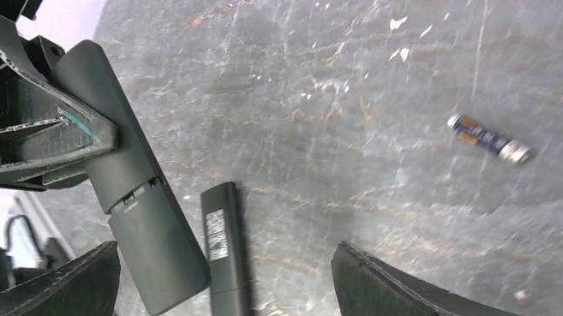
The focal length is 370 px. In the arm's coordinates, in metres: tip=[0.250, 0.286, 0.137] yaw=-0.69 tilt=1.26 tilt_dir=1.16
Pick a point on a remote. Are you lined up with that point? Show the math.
Remote: pixel (224, 257)
Spot straight below the gripper: (353, 271)
Error right in the image ≈ -0.102 m
Error up in the image ≈ 0.017 m
Image right, in the arm's axes = (cos(yaw), sin(yaw)) = (cos(-0.69), sin(-0.69)) = (0.771, -0.637)
Image up, in the arm's axes = (-sin(yaw), cos(yaw)) = (0.637, 0.771)
Move = error right × image right + error up × image up = -0.102 × (0.771, -0.637) + 0.017 × (0.637, 0.771) = (-0.068, 0.078) m
Goal = tip + move = (0.250, 0.286) + (-0.068, 0.078) = (0.182, 0.364) m
Length of the move = √((-0.068)² + 0.078²) = 0.103 m
Lined up (within 0.02 m)? 0.103 ≥ 0.02, so no
